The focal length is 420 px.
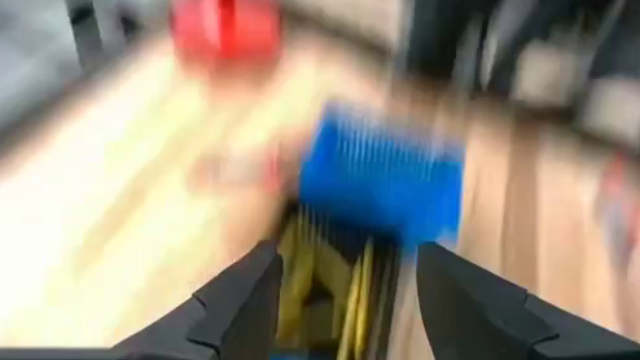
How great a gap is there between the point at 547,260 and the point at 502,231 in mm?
56

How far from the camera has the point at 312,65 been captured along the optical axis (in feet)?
1.908

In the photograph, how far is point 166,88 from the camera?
1.612ft

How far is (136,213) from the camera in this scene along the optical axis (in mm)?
383

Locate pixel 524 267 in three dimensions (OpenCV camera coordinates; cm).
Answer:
(21.6, 9.3, 44.4)

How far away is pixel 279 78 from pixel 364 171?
0.176 m

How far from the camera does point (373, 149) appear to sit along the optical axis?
1.528 ft

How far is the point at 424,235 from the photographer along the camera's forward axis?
1.260 ft

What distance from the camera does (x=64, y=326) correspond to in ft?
1.015

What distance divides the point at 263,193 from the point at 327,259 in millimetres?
97

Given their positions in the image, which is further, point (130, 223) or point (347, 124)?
point (347, 124)

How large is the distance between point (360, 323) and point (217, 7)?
1.471ft

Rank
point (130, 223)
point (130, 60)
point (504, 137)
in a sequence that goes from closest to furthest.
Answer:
1. point (130, 223)
2. point (130, 60)
3. point (504, 137)

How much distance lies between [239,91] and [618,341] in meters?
0.495

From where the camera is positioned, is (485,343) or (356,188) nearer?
(485,343)

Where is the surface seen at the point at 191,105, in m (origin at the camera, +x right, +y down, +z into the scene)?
(-0.149, -0.086, 0.484)

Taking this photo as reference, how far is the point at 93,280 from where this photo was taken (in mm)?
336

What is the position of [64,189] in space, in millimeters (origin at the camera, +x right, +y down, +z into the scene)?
(-236, 9, 381)

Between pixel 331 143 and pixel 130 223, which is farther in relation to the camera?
pixel 331 143

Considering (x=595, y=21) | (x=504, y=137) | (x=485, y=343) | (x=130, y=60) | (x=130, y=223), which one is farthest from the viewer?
(x=504, y=137)

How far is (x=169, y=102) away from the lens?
47.7 centimetres

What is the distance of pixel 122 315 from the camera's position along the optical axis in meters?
0.324

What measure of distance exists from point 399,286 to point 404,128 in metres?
0.223
